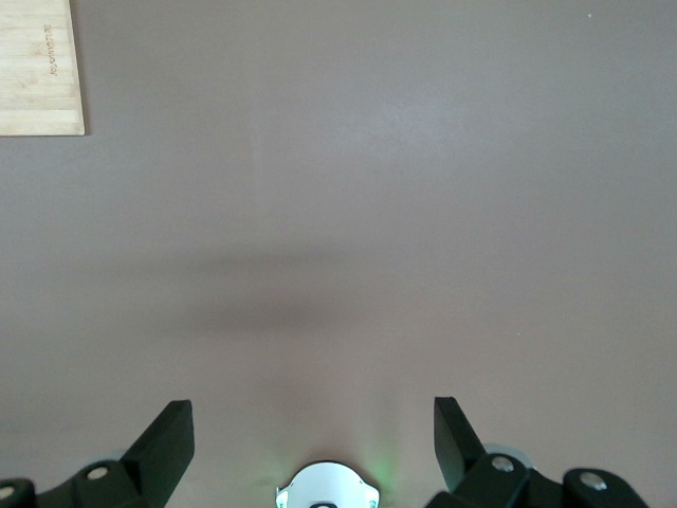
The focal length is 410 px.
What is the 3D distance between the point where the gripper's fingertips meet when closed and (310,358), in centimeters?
55.7

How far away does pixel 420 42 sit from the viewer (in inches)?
23.73

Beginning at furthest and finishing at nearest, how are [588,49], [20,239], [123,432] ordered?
[123,432]
[20,239]
[588,49]

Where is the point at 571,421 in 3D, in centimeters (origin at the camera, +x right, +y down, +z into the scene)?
(41.0, 29.5, 72.1)

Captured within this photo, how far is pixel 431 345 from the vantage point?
2.289 ft

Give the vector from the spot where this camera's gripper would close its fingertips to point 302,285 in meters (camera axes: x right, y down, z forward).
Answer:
(-0.054, -0.011, 0.517)

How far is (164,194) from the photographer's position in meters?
0.655

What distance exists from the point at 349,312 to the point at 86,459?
22.42 inches

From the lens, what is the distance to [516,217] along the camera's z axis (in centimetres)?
65.1

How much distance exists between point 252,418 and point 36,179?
53.7 centimetres

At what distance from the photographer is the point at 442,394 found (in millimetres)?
715

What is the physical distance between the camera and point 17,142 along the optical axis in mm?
642

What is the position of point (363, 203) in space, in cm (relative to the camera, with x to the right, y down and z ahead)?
(3.5, -8.2, 65.2)

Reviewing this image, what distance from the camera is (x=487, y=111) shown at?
2.035 ft

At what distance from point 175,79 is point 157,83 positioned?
29 mm

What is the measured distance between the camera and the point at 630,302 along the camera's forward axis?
2.215 feet

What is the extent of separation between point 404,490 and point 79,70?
2.941 feet

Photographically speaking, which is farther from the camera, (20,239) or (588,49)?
(20,239)

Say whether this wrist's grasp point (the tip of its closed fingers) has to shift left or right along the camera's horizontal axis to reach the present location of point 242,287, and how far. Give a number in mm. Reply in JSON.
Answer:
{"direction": "left", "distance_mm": 153}

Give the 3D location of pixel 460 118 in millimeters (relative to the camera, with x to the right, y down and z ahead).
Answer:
(182, -210, 623)

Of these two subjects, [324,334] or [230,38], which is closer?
[230,38]

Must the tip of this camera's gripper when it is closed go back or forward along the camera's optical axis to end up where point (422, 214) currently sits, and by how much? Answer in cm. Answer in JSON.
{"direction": "forward", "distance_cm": 49.0}

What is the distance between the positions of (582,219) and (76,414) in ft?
3.074

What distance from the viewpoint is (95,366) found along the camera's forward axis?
718 millimetres

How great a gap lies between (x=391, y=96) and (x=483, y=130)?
0.151 m

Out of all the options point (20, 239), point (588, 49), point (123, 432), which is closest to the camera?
point (588, 49)
